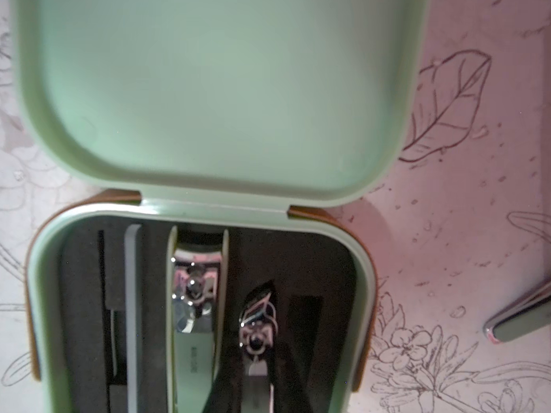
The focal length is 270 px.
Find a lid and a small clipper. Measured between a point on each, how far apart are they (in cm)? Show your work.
Lid: at (234, 88), depth ≈ 8.4 cm
Small clipper: at (197, 262), depth ≈ 8.1 cm
Difference across the image ≈ 5.2 cm
Depth difference = 8.4 − 8.1 = 0.3 cm
Distance = √(difference across the image² + depth difference²) = √(5.2² + 0.3²) = 5.2 cm
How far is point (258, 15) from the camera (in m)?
0.079
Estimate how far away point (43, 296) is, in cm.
8.0
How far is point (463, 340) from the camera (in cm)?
12.0
